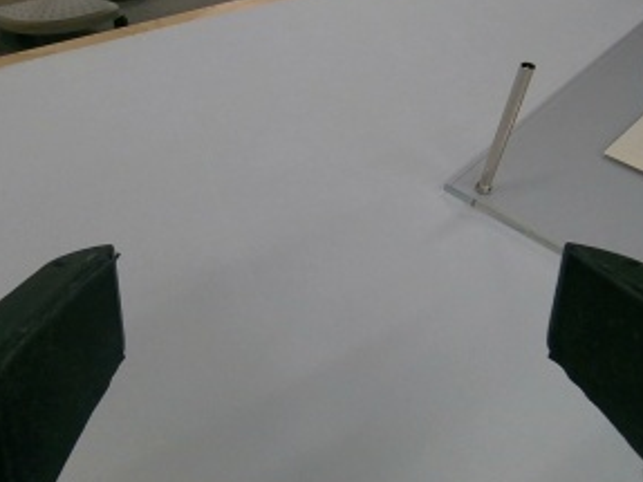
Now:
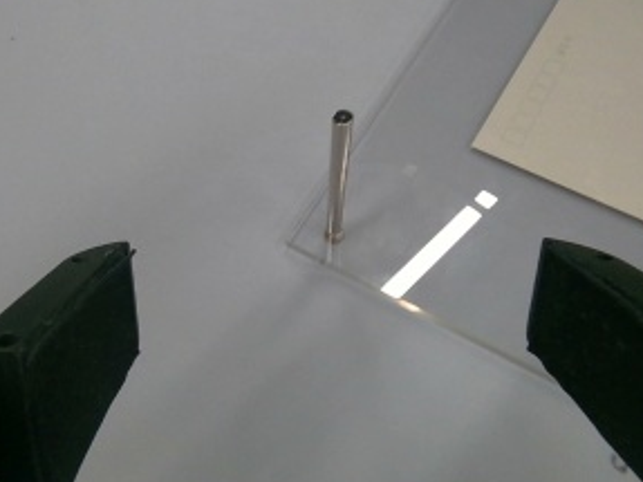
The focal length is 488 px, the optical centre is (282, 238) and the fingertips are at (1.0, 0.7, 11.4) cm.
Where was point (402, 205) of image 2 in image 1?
[541, 181]
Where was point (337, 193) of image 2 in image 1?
[496, 151]
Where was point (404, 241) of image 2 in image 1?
[541, 204]
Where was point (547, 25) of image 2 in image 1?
out of view
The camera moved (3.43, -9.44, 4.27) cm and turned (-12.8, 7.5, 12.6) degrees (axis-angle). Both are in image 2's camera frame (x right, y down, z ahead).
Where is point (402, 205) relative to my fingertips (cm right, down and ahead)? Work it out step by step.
Match in image 1: (541, 181)
Lens distortion: small
Without the rotation = (541, 181) rotated by (12.8, -7.5, -12.6) degrees = (447, 23)
Parallax in y = 23 - 205 = -182 px
Pixels from centre = 23 - 238 = -215 px
Depth = (focal length * move down - pixels from centre * move ahead) / parallax = (488 * (-9.44) - (-215) * 4.27) / (-182) = (-4606.72 - (-918.05)) / (-182) = -3688.67 / (-182) = 20.3 cm
Right of the camera = (x - centre x) * depth / focal length = (402 - 282) * 20.3 / 488 = 5.0 cm
Down from the camera = (y - centre y) * depth / focal length = (205 - 238) * 20.3 / 488 = -1.4 cm
Offset = (right, down, depth) - fingertips = (5.0, -1.4, 20.3) - (1.0, 0.7, 11.4) = (4.0, -2.1, 8.9) cm
Between the fingers? no
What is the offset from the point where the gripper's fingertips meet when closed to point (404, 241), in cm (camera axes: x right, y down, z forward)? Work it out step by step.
Match in image 1: (541, 204)
Lens distortion: small
Without the rotation = (541, 204) rotated by (12.8, -7.5, -12.6) degrees = (450, 47)
Parallax in y = 47 - 241 = -194 px
Pixels from centre = 47 - 238 = -191 px
Depth = (focal length * move down - pixels from centre * move ahead) / parallax = (488 * (-9.44) - (-191) * 4.27) / (-194) = (-4606.72 - (-815.57)) / (-194) = -3791.15 / (-194) = 19.5 cm
Right of the camera = (x - centre x) * depth / focal length = (404 - 282) * 19.5 / 488 = 4.9 cm
Down from the camera = (y - centre y) * depth / focal length = (241 - 238) * 19.5 / 488 = 0.1 cm
Offset = (right, down, depth) - fingertips = (4.9, 0.1, 19.5) - (1.0, 0.7, 11.4) = (3.9, -0.6, 8.1) cm
Between the fingers? no
